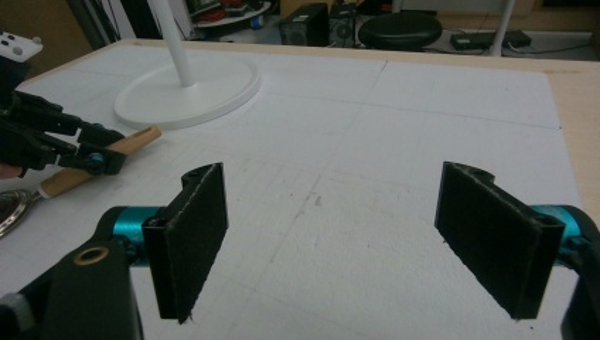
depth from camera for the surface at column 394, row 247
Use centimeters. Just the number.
21.6

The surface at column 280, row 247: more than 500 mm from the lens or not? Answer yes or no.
no

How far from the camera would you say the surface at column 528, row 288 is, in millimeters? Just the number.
67

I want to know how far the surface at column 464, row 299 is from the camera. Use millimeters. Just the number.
184

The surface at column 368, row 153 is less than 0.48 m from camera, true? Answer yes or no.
yes

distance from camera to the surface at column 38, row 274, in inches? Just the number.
9.2

